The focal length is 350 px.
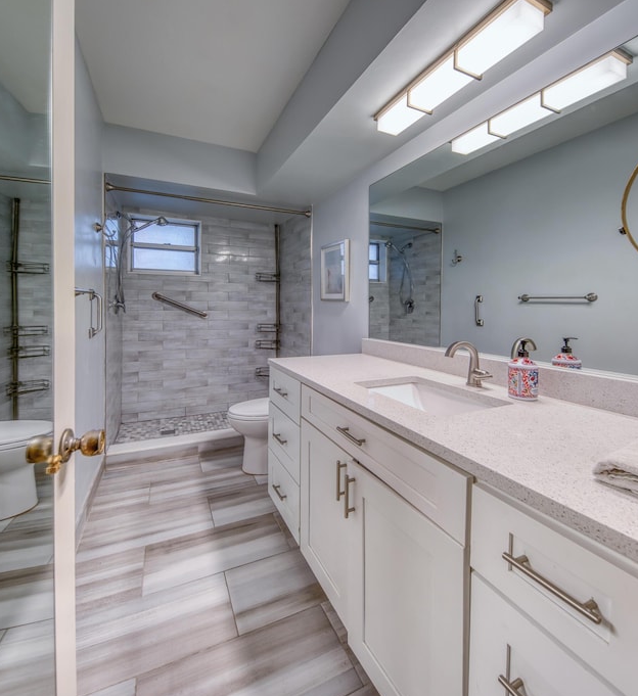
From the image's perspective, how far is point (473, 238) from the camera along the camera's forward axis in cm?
154

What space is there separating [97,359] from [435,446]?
2.10 metres

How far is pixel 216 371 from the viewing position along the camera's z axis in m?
3.68

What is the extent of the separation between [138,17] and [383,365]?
6.40ft

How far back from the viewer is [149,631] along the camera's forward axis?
125 cm

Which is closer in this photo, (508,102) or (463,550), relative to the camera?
(463,550)

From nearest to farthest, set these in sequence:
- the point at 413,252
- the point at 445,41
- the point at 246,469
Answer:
the point at 445,41 < the point at 413,252 < the point at 246,469

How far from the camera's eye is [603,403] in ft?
3.36

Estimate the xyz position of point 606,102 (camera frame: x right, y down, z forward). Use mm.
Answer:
(874, -746, 1050)

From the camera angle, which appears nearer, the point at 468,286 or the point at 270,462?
the point at 468,286

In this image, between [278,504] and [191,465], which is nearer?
[278,504]

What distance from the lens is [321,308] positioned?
289 cm

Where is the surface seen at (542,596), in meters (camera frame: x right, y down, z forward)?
(0.35, 0.39, 0.55)

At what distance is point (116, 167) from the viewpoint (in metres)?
2.40

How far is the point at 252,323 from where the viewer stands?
3814 mm

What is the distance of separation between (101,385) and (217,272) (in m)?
1.75

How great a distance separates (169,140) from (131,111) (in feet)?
1.02

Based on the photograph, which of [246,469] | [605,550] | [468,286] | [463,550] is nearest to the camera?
[605,550]

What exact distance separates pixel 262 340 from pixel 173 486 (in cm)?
193

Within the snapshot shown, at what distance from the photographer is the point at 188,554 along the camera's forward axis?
1629 millimetres

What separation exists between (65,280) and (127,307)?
287cm

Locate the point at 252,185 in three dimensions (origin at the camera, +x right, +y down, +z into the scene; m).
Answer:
(-0.54, -1.31, 2.81)

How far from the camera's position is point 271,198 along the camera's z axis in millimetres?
2905
